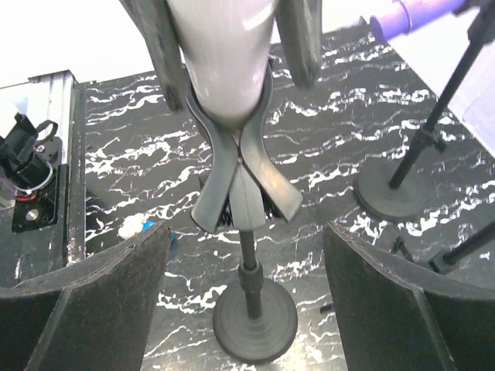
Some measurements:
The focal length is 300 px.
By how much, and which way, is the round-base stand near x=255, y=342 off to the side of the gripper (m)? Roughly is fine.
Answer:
Right 0.01 metres
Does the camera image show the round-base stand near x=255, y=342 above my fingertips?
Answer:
Nope
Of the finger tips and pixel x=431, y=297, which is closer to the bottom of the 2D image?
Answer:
Pixel x=431, y=297
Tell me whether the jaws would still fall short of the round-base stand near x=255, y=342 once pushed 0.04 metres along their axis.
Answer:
Nope
